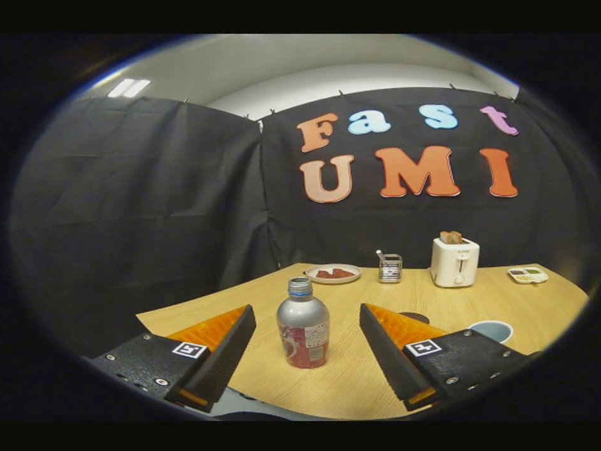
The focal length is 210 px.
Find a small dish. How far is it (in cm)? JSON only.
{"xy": [313, 271], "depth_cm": 89.2}
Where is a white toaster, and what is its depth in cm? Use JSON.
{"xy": [454, 257], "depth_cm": 53.0}
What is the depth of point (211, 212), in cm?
124.5
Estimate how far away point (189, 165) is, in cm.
109.2
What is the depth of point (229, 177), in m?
1.325
